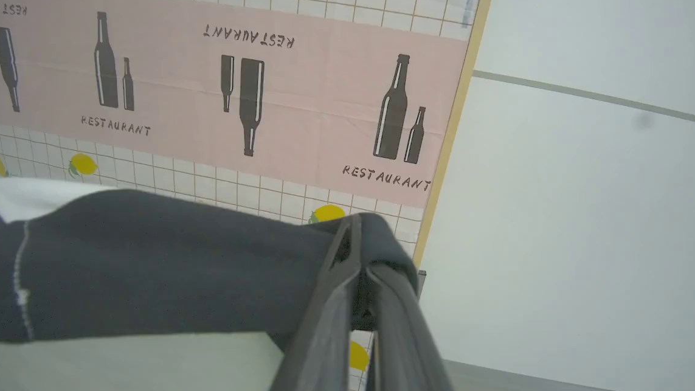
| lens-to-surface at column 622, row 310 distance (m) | 0.787 |
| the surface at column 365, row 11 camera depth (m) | 0.538 |
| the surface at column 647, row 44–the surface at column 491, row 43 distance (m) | 0.329 |
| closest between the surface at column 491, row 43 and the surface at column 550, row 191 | surface at column 491, row 43 |
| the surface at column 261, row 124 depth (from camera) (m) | 0.608 |
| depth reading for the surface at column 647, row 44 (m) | 0.594 |
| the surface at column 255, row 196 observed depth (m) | 0.651 |
